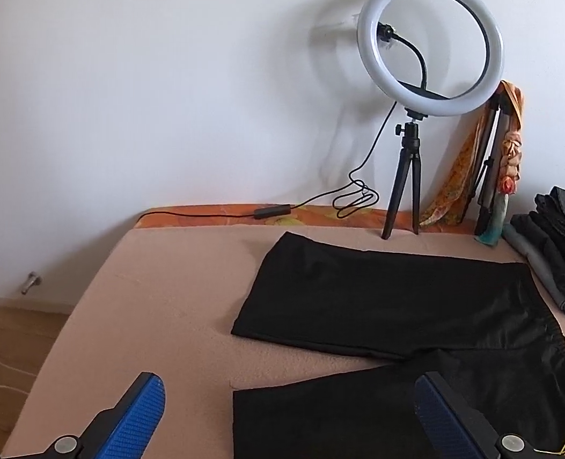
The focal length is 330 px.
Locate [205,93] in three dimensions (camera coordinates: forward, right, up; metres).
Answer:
(0.565, -0.140, 0.255)

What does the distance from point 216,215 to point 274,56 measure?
319 mm

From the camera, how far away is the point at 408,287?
441 millimetres

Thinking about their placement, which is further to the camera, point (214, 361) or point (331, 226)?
point (331, 226)

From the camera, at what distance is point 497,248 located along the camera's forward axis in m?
0.56

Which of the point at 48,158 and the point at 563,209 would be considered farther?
the point at 48,158

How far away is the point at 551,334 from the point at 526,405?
152mm

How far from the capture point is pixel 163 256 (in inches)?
20.20

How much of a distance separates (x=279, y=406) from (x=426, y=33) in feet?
2.07

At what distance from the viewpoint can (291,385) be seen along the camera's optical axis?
302mm

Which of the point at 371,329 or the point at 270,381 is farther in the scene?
the point at 371,329

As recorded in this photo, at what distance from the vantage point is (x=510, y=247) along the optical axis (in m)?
0.57

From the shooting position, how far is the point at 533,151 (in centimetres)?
57.8

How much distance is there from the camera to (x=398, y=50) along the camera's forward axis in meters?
0.51

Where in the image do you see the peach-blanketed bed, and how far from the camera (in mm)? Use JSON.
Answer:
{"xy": [167, 313], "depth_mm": 401}

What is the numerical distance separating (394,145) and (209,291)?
437 mm

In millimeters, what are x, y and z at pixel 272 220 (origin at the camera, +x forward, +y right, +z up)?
(613, -19, 16)

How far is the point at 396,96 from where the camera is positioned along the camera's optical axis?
0.47 metres
